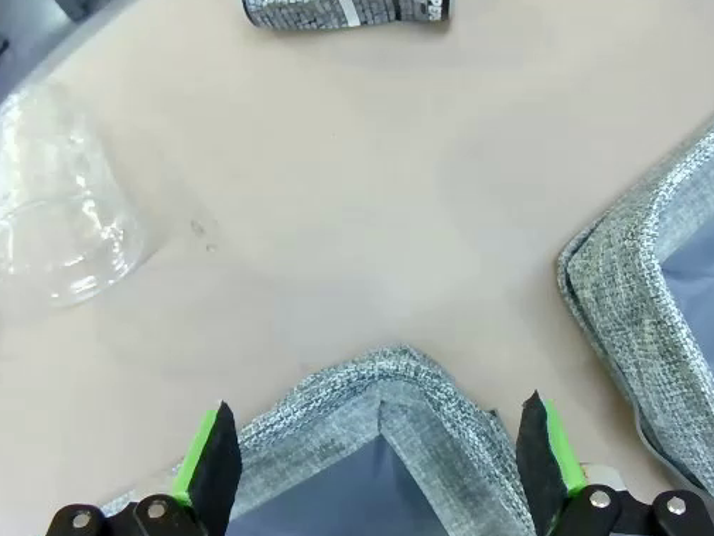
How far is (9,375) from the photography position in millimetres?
268

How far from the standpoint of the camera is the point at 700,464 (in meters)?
0.155

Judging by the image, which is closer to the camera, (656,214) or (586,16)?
(656,214)

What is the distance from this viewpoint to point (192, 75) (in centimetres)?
27.5

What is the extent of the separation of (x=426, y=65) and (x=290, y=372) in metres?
0.172

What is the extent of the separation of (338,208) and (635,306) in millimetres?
147

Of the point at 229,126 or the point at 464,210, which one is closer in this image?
the point at 464,210

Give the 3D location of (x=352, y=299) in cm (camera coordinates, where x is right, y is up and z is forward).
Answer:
(-0.2, -1.5, 24.5)

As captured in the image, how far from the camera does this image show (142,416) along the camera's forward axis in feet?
0.826

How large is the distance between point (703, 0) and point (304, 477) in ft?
1.188

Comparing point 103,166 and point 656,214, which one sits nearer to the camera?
point 656,214

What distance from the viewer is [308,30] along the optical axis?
0.877 ft

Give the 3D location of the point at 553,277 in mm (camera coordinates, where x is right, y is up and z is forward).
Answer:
(94, -4, 233)

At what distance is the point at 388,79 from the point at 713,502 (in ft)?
0.860

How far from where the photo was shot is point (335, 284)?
0.247 metres

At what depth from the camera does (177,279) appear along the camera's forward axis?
25.9 cm

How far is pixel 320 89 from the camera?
0.262 m
